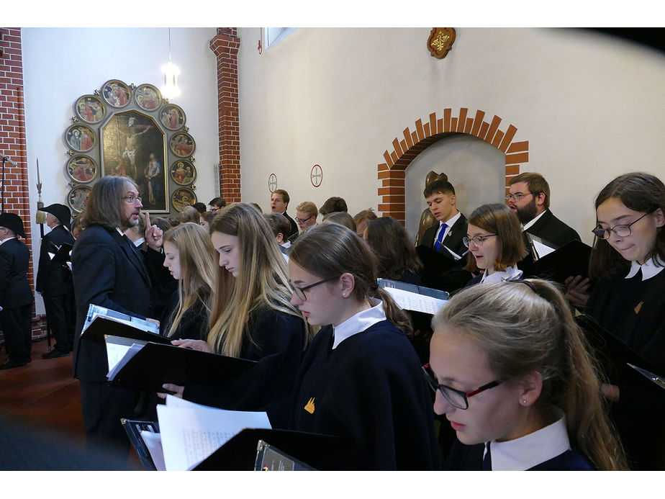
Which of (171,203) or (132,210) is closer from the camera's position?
(132,210)

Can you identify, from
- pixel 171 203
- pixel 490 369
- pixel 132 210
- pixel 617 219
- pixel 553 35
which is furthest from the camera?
pixel 171 203

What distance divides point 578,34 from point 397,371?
12.2 ft

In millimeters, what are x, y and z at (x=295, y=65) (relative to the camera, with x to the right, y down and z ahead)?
(-577, -2866, 8125)

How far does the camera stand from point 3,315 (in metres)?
6.15

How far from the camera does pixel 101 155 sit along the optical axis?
29.6 ft

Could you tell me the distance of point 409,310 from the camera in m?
2.41

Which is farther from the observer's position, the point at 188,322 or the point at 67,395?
the point at 67,395

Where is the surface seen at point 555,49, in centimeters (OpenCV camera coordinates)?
(182, -163, 426)

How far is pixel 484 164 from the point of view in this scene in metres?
5.37

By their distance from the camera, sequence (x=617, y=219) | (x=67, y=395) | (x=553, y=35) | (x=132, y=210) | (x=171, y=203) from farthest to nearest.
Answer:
(x=171, y=203)
(x=67, y=395)
(x=553, y=35)
(x=132, y=210)
(x=617, y=219)

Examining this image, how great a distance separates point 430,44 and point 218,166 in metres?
5.76

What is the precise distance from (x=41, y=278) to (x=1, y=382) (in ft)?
5.56

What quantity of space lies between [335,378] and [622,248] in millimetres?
1287

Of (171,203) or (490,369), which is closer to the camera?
(490,369)

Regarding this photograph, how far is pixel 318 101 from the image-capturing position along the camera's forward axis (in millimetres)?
7652

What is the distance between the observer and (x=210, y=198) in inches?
403

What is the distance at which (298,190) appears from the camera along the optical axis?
8.31 metres

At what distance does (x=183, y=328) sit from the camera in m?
2.46

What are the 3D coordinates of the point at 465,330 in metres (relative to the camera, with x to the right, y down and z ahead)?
(0.29, 0.18, 1.13)

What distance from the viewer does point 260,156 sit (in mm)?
9367

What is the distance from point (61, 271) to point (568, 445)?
689 centimetres

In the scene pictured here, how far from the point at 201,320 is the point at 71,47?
809 cm
